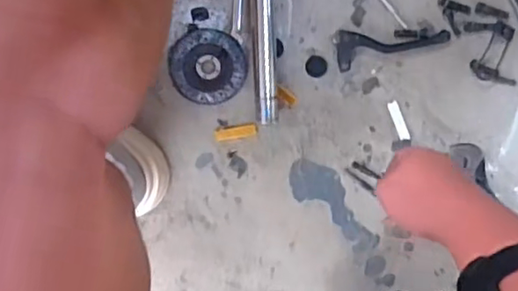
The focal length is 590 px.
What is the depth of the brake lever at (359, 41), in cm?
67.3
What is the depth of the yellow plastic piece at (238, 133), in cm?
69.5
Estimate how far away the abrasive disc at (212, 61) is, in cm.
68.9
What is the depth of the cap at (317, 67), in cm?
68.6
